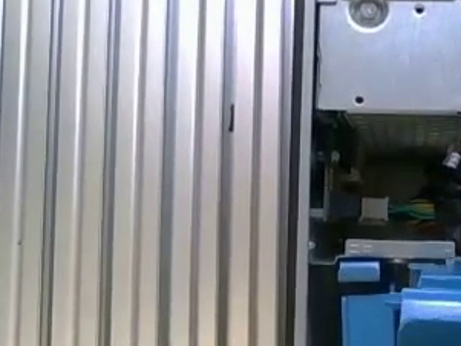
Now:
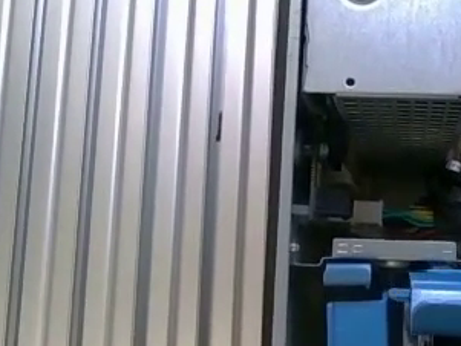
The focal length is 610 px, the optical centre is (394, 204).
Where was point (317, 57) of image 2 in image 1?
[329, 77]
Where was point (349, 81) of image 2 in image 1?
[358, 100]
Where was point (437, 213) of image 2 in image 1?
[437, 206]
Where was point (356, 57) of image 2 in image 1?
[364, 77]
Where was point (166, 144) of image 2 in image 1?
[182, 136]
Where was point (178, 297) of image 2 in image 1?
[198, 280]
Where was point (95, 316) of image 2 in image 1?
[122, 297]
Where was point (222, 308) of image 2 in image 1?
[239, 289]
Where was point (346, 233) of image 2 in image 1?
[357, 230]
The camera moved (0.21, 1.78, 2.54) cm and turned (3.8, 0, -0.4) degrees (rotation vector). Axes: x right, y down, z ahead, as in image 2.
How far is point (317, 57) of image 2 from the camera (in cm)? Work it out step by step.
Same point in image 1: (329, 77)
Lens distortion: small
Without the rotation = (329, 77) rotated by (-3.8, 0, 0.4) degrees = (330, 118)
Disparity in y = 118 - 57 = 61 px
Pixels from centre = 118 - 204 = -86 px
Depth = (focal length * move down - pixels from centre * move ahead) / disparity = (610 * 1.78 - (-86) * 2.54) / 61 = (1085.8 - (-218.44)) / 61 = 1304.24 / 61 = 21.4 cm
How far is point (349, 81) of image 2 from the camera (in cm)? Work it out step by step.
Same point in image 1: (358, 100)
Lens distortion: small
Without the rotation = (358, 100) rotated by (-3.8, 0, 0.4) degrees = (359, 141)
Disparity in y = 141 - 81 = 60 px
Pixels from centre = 141 - 204 = -63 px
Depth = (focal length * move down - pixels from centre * move ahead) / disparity = (610 * 1.78 - (-63) * 2.54) / 60 = (1085.8 - (-160.02)) / 60 = 1245.82 / 60 = 20.8 cm
